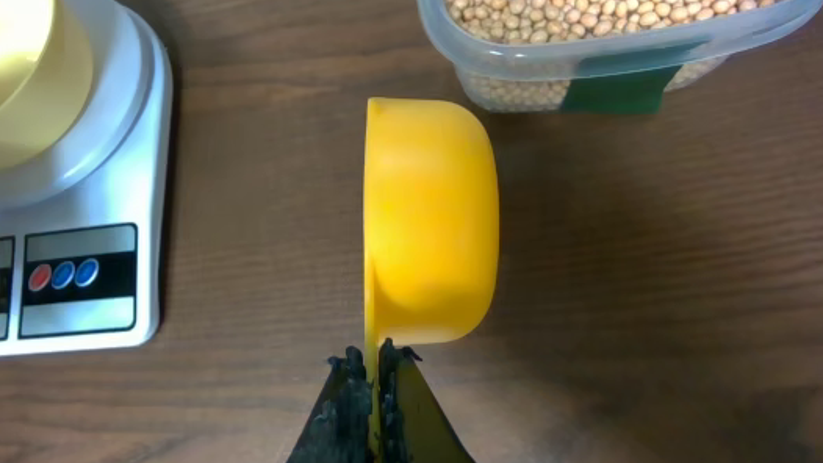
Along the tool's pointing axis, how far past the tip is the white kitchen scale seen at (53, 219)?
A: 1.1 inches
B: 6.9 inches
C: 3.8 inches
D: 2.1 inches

B: 6.9 inches

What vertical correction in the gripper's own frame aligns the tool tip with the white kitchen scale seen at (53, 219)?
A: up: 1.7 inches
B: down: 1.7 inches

B: down: 1.7 inches

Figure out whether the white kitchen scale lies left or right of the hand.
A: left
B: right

A: left

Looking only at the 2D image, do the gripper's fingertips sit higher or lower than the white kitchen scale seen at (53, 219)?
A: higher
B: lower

B: lower

